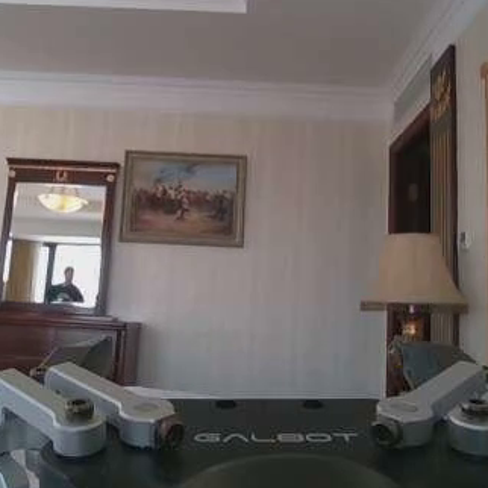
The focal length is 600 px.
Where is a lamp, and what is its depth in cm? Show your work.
Location: (412, 282)
Edge pixels: (386, 236), (424, 322)
Apparent span = √((424 − 386)² + (322 − 236)²) = 94 px
Real span ≈ 39.5 cm
Distance from the camera = focal length × real span ÷ apparent span = 600 × 39.5 ÷ 94 = 252.1 cm
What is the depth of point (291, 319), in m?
3.798
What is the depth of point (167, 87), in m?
4.081
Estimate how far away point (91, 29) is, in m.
3.388
